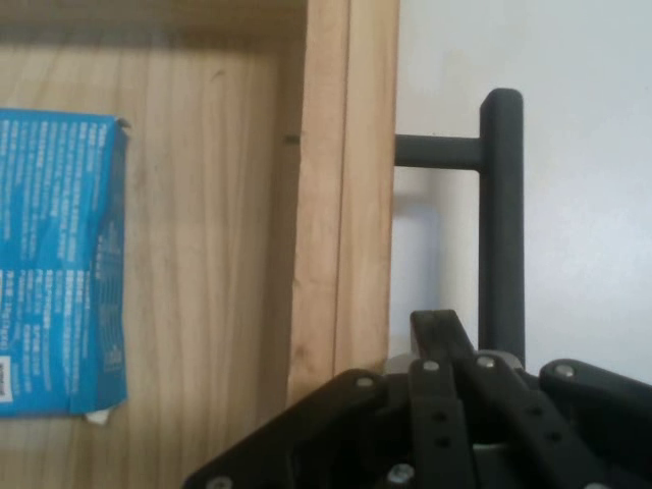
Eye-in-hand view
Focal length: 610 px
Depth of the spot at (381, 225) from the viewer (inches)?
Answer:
8 in, roughly.
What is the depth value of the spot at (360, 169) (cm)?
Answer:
Maybe 21 cm.
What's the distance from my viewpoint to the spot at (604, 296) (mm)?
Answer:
That's 308 mm.
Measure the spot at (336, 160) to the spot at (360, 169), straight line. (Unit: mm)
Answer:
approx 9 mm
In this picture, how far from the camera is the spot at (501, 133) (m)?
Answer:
Around 0.26 m.
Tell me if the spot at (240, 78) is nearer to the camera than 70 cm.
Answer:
yes
